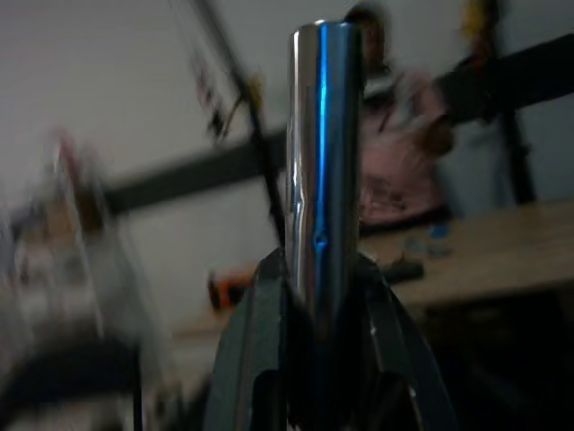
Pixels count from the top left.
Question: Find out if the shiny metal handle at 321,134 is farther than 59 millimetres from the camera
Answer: yes

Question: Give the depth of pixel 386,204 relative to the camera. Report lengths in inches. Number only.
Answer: 45.1

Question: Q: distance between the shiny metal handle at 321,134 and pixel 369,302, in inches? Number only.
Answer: 1.5

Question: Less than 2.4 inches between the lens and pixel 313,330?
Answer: no

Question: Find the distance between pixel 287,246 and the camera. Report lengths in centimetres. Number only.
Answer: 8.1

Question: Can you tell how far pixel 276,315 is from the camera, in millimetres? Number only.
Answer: 69

